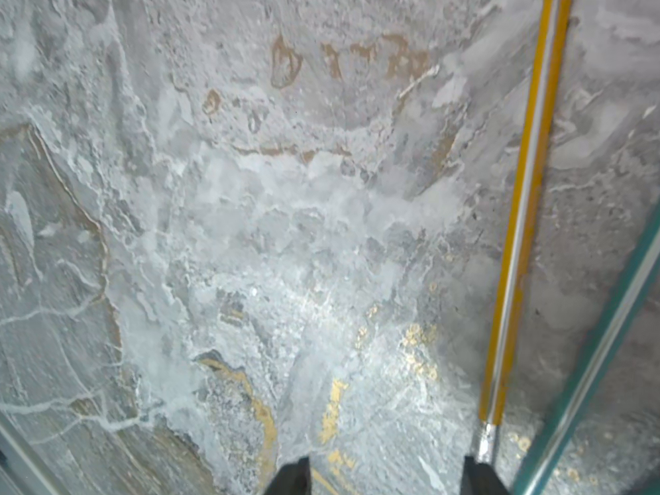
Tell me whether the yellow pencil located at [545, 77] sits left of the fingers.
No.
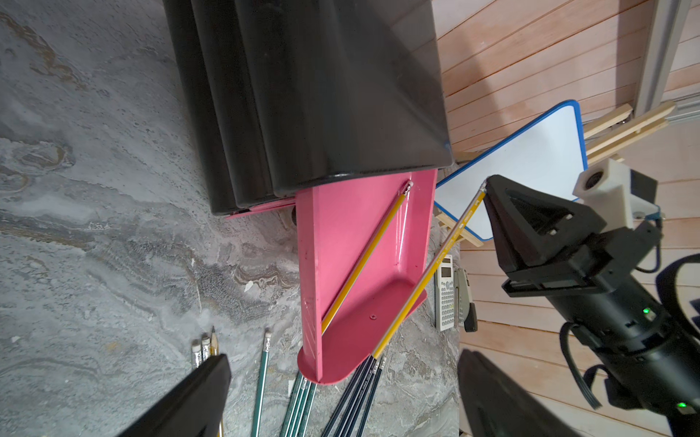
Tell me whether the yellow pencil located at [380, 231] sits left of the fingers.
No.
